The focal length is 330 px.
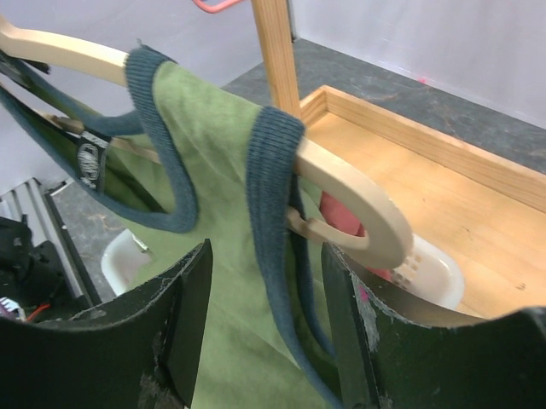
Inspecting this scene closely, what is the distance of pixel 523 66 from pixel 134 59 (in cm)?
62.3

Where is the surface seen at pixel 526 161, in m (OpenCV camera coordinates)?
(0.393, -0.067, 0.507)

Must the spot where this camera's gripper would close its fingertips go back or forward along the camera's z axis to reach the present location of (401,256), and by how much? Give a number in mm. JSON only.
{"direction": "back", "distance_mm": 31}

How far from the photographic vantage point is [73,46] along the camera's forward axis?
0.14 m

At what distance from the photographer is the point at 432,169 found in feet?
1.71

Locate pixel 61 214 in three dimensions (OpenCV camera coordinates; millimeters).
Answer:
(-401, 17, 631)

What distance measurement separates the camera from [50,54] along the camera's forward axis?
14.9 cm

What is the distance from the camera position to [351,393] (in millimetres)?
99

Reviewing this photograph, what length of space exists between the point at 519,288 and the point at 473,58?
404 mm

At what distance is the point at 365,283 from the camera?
0.10 metres

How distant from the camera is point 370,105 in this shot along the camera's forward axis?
57.4 cm

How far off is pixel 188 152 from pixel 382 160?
46.7cm

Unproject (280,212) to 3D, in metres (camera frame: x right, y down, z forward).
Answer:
(0.003, 0.003, 0.126)

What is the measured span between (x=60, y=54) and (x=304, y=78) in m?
0.67

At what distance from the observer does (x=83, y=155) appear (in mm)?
230

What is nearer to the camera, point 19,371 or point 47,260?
point 19,371

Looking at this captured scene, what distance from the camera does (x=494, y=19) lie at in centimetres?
51.6

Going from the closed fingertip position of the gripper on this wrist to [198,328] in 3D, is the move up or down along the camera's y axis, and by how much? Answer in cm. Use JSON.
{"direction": "down", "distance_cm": 2.3}

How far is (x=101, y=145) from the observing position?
8.65 inches

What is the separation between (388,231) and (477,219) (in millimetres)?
426

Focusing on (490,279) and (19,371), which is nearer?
(19,371)

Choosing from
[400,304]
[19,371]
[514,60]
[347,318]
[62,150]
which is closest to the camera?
[19,371]

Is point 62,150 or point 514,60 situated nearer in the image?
point 62,150

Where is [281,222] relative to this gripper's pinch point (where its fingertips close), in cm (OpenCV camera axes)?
(0.6, -1.4, -1.9)

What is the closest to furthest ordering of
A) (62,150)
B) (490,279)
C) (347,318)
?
(347,318) < (62,150) < (490,279)

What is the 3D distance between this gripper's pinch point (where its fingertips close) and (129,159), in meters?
0.14

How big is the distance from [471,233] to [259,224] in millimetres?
417
